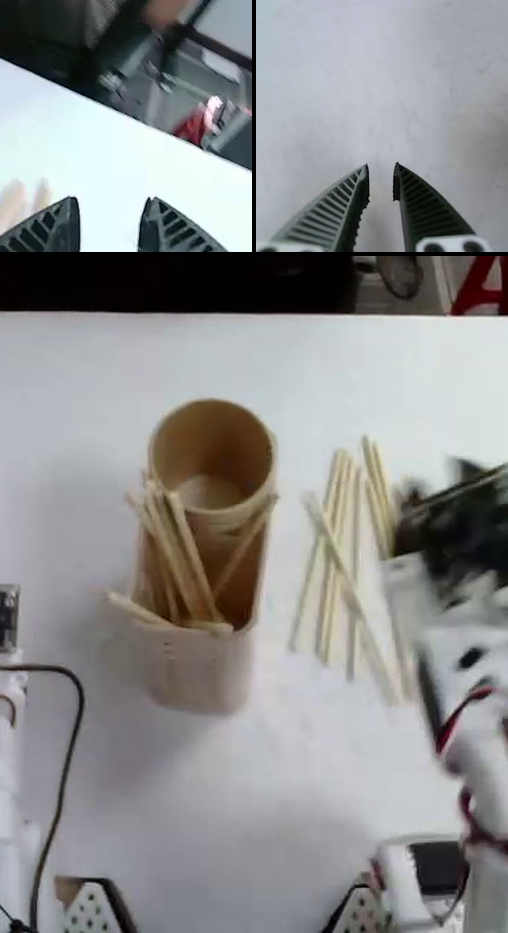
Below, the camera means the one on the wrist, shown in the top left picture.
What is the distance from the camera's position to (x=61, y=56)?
2.555 feet

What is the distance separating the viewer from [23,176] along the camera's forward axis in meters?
0.420

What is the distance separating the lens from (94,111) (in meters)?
0.520

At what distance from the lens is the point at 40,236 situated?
113 millimetres

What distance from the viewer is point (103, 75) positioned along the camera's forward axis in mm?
785

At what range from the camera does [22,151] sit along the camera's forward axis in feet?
1.438

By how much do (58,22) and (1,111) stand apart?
31.0 centimetres

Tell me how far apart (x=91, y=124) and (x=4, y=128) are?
0.100 meters

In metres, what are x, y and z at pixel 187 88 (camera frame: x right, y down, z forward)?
(0.244, -0.152, 1.858)

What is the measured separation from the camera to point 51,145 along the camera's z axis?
459 mm

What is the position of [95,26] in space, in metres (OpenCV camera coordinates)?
(-0.049, -0.157, 0.722)

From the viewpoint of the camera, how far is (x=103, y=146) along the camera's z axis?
489 mm

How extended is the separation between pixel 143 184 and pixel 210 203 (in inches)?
3.15

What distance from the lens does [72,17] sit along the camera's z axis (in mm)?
718

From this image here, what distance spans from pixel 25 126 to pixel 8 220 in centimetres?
11.1

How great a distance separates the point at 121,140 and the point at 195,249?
1.321 feet

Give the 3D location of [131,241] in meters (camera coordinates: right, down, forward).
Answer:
(0.005, 0.108, 0.428)
